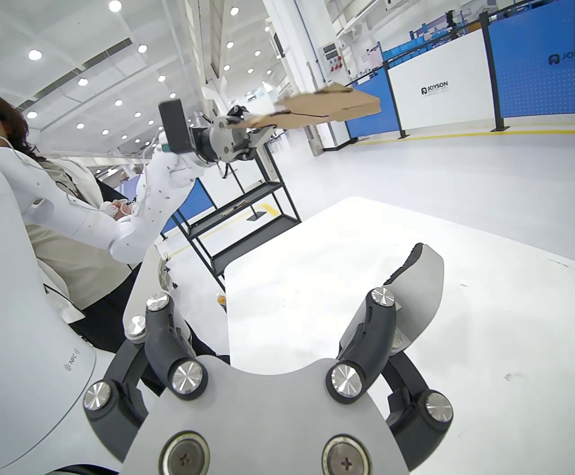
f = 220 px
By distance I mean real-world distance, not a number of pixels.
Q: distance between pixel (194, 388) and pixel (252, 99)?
6.04 meters
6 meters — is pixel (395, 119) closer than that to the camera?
Yes
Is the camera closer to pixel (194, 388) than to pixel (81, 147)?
Yes
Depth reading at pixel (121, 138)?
4.96 meters
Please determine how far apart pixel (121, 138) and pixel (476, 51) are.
6.52 meters
